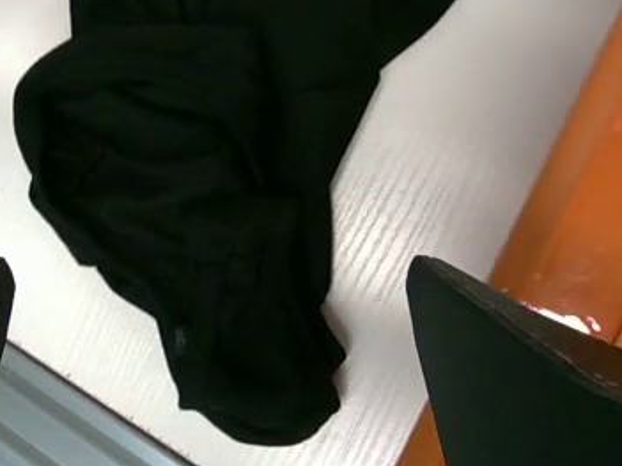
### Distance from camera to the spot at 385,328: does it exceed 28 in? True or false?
False.

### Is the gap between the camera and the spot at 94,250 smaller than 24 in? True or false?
True.

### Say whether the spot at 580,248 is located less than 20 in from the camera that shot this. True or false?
True.

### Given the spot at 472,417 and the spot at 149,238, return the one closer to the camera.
The spot at 472,417.

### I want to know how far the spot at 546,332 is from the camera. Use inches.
4.2 in.

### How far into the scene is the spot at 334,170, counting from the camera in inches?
13.7 in.

